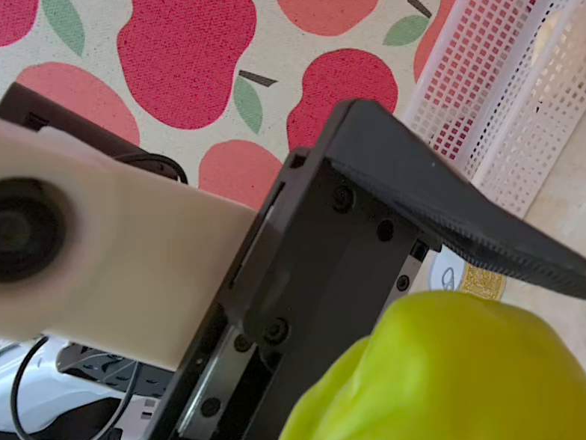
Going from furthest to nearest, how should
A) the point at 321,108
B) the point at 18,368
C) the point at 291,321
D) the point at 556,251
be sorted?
the point at 321,108 > the point at 18,368 > the point at 291,321 > the point at 556,251

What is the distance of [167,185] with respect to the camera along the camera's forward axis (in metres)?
0.162

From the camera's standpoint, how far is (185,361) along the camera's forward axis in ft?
0.517

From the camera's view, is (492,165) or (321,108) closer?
(492,165)

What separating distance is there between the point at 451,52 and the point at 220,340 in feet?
2.029

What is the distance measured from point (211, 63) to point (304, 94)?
114mm

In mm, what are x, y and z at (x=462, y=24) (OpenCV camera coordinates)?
(227, -243, 656)

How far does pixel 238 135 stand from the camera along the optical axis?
702 millimetres

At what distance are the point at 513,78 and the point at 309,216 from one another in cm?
60.8

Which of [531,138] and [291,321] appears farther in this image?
[531,138]

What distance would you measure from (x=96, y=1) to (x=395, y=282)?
581 mm

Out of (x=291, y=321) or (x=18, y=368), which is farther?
(x=18, y=368)

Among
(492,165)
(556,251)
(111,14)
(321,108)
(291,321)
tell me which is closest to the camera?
(556,251)

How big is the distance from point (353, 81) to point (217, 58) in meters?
0.168

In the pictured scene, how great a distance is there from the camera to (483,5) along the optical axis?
64.8 centimetres

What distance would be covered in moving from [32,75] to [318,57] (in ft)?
1.019

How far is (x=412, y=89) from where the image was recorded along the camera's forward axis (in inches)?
27.76

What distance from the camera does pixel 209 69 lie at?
669 millimetres

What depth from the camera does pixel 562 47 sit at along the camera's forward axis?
0.443 m

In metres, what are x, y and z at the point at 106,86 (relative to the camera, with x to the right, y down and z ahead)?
(-0.199, -0.138, 0.663)

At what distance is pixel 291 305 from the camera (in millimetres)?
141

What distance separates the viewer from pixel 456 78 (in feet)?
2.227

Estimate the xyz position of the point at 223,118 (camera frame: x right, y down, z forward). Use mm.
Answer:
(-78, -117, 693)
